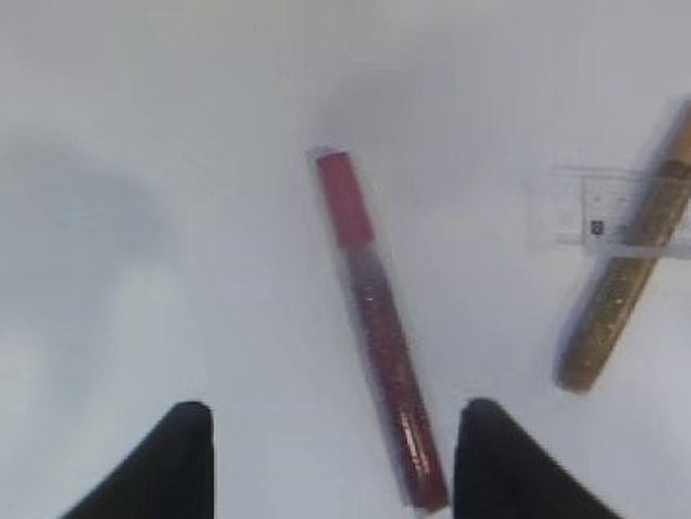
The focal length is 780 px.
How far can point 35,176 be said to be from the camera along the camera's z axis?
0.251 m

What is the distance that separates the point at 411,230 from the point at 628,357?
0.321ft

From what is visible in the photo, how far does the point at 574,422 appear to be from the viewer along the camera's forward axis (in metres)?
0.295

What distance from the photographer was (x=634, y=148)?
1.000 ft

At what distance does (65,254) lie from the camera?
25.3cm

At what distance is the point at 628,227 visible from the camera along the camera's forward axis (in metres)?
0.302

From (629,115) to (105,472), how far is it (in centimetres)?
23.1

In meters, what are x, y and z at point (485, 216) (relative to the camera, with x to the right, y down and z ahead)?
(0.052, -0.016, 0.289)

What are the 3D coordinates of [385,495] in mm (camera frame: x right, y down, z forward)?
(14, 83, 276)

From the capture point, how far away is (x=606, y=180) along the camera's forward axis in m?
0.301

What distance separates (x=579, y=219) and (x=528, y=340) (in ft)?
0.163

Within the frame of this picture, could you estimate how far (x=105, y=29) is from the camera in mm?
259

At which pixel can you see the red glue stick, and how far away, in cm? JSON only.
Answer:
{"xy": [381, 330], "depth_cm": 26.8}

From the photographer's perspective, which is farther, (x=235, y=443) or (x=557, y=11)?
(x=557, y=11)

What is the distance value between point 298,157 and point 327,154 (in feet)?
0.034

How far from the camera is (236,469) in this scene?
264 millimetres

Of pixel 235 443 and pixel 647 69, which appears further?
pixel 647 69
